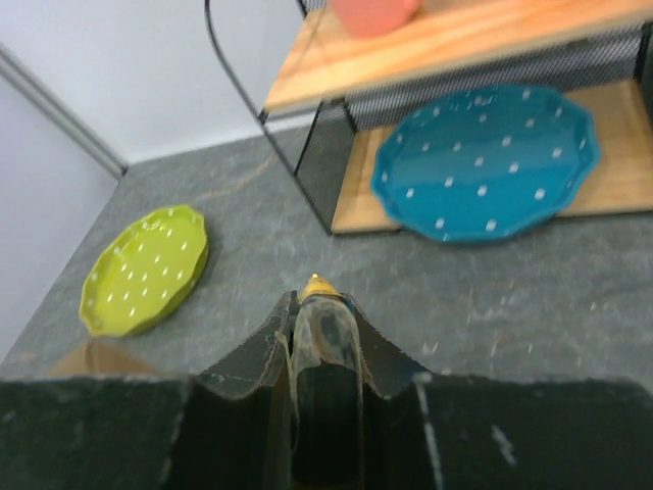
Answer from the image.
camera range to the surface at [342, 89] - 28.6 centimetres
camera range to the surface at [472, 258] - 35.2 centimetres
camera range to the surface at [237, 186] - 57.0 centimetres
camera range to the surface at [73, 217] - 72.9 centimetres
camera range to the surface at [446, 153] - 40.3 centimetres
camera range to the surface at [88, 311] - 50.7 centimetres
